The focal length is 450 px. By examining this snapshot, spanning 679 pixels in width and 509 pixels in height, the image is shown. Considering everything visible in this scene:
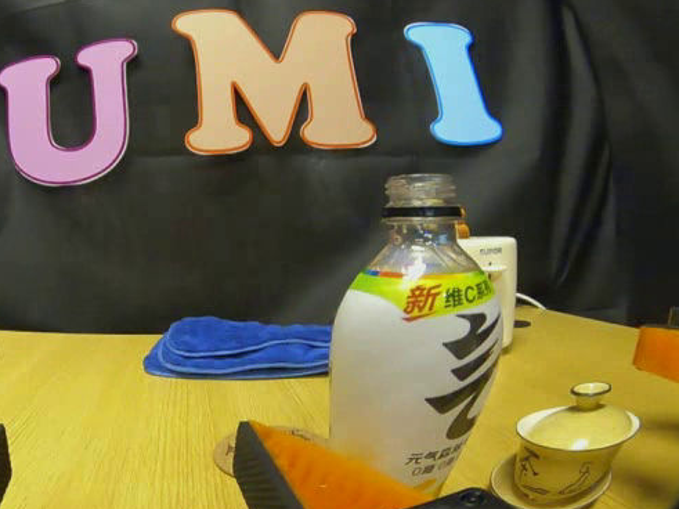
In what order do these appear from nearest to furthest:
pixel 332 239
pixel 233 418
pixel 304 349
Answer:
pixel 233 418, pixel 304 349, pixel 332 239

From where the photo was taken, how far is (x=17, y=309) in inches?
23.83

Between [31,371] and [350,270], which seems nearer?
[31,371]

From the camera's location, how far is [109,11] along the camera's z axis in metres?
0.635

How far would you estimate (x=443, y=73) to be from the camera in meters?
0.873

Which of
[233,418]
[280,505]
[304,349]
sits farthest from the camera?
[304,349]

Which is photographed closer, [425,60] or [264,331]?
[264,331]

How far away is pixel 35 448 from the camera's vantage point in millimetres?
241

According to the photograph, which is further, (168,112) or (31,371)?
(168,112)

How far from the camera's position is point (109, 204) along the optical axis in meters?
0.654

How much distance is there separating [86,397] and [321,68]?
71.8 centimetres

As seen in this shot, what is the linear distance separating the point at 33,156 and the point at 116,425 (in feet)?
1.904

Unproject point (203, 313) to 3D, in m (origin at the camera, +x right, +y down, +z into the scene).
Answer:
(-0.224, 0.114, 0.716)

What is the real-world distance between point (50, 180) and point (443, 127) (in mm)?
761

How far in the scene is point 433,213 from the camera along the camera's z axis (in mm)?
175

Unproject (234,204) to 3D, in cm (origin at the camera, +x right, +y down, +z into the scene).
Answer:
(-17.4, -9.6, 72.1)

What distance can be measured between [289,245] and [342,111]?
0.292 metres

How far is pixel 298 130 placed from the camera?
75.6cm

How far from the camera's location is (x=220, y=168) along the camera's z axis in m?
0.709

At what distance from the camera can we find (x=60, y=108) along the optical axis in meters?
0.624

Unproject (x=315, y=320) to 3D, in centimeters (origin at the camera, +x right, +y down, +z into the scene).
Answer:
(-3.8, 12.9, 78.1)

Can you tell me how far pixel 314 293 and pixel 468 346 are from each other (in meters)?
0.630

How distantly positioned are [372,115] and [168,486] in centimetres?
75.6
